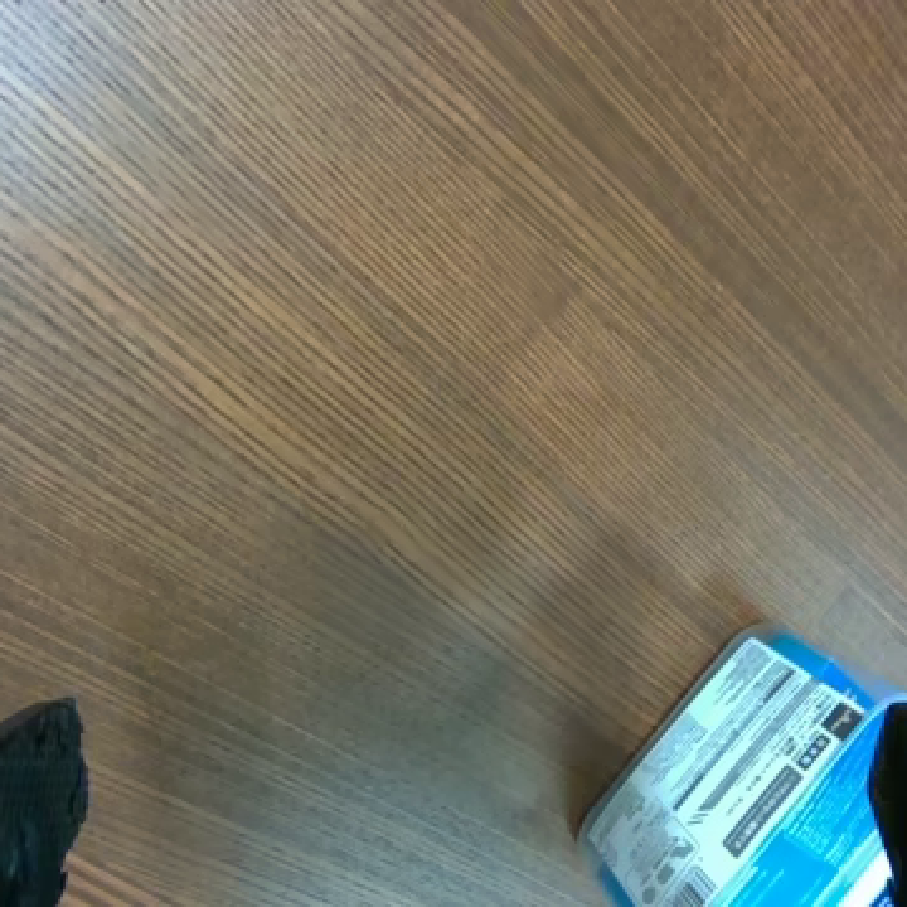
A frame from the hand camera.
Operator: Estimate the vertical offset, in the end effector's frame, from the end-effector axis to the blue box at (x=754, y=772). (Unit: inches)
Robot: Move 5.4 in down.
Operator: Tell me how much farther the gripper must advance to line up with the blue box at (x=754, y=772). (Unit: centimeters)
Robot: Something like 12.3 cm.
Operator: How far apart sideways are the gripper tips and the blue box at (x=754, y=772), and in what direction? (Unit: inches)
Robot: It comes to 3.5 in right.
